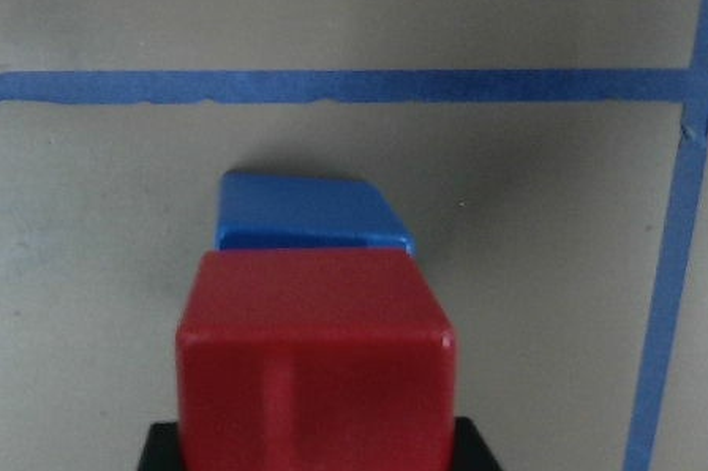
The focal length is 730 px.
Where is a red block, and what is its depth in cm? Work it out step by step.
Location: (316, 353)
Edge pixels: (180, 409), (452, 409)
Apparent size = 452 - 180 = 272 px
Real size ≈ 4.8 cm
Depth = focal length · real size / apparent size = 730 · 4.8 / 272 = 12.9 cm
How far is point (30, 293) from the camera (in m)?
0.234
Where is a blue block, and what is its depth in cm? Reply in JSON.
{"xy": [267, 211], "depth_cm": 19.3}
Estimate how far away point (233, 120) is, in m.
0.221
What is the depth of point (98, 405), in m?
0.247
